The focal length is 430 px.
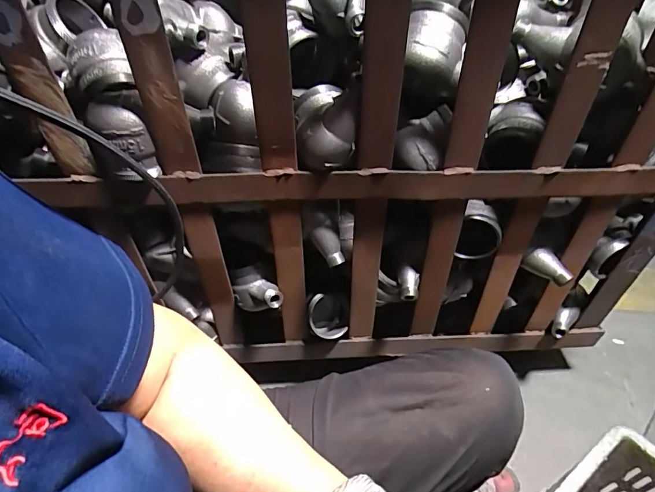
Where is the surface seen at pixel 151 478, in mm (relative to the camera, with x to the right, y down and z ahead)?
(-84, 111, 206)

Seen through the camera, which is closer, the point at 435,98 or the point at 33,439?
the point at 33,439

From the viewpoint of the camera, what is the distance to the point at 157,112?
44.1 cm

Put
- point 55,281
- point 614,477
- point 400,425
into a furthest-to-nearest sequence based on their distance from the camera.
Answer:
point 614,477 → point 400,425 → point 55,281

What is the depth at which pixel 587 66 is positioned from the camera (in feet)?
1.34

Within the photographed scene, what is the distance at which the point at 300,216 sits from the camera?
573 millimetres

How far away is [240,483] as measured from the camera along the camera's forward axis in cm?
26.6

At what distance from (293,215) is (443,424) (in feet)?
1.05

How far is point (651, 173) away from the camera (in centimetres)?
50.5

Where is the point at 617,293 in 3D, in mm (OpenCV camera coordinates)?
(457, 74, 678)

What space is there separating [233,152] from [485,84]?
0.29 m

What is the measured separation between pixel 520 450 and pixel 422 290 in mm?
382

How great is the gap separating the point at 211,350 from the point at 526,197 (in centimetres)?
42.1

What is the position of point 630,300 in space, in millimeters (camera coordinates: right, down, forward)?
(663, 120, 943)

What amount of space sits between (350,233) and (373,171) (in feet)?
0.46

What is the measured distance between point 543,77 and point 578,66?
15.3 cm

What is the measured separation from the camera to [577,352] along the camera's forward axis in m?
0.88

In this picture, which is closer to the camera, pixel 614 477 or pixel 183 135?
pixel 183 135

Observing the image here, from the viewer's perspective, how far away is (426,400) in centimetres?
36.0

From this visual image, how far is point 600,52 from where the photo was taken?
39.7cm

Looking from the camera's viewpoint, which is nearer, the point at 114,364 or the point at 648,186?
the point at 114,364

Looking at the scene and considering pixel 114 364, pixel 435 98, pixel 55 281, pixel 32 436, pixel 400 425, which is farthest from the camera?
pixel 435 98

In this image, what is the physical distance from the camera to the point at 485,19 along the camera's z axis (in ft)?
1.25
